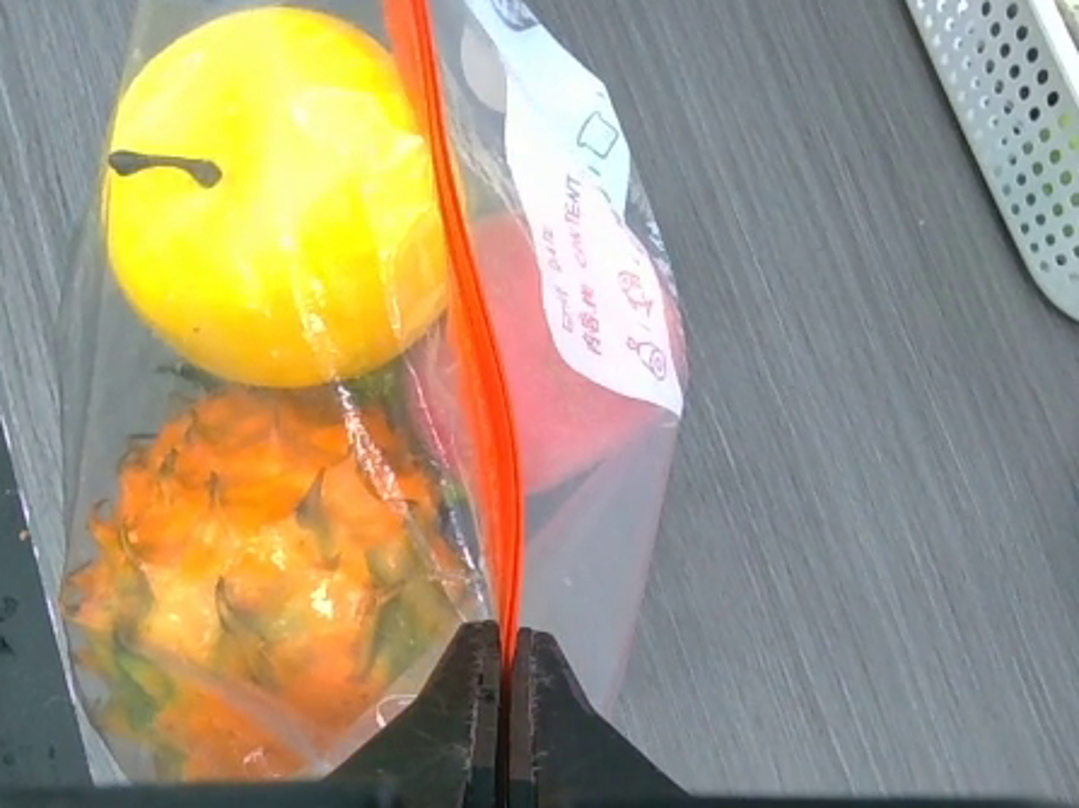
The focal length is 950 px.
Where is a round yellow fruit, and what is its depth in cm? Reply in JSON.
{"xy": [273, 227], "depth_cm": 18.1}
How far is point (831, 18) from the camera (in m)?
0.492
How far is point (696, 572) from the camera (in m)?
0.405
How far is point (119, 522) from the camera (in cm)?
21.6
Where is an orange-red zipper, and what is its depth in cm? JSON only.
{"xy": [505, 486], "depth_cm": 14.9}
